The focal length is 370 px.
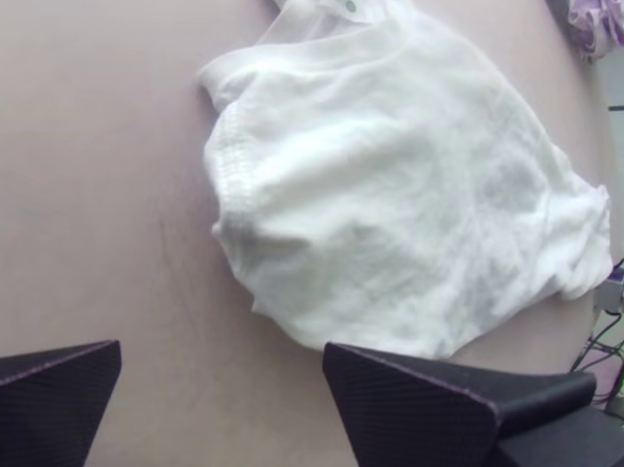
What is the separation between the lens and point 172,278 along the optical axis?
14.5cm

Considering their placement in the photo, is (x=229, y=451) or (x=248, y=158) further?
(x=229, y=451)

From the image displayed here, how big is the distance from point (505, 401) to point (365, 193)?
0.10m

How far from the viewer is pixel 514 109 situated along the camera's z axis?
0.23 metres

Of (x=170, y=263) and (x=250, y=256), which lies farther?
(x=170, y=263)

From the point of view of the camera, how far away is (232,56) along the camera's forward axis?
13.5cm

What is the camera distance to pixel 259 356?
17.0cm

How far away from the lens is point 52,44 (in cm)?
11.0

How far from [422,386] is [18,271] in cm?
14.7

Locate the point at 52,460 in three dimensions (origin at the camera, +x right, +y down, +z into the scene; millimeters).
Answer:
(-54, 51, 53)

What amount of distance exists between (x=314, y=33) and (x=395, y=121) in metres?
0.06

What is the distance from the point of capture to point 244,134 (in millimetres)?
119

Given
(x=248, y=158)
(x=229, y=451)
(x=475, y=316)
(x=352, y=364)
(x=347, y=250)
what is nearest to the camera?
(x=352, y=364)

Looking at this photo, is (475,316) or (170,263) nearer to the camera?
(170,263)

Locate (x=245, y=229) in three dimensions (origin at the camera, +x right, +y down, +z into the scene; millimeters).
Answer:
(-21, -1, 115)

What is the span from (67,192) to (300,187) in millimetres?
92

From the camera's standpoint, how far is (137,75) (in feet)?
0.43

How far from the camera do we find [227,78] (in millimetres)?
130

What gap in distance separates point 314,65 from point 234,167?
0.06m

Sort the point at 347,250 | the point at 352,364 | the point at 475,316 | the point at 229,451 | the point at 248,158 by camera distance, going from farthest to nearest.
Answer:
the point at 475,316, the point at 229,451, the point at 347,250, the point at 248,158, the point at 352,364

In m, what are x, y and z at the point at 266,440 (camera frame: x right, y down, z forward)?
(-0.020, 0.113, 0.177)

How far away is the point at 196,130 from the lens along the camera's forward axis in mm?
147

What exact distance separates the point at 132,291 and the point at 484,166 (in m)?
0.22
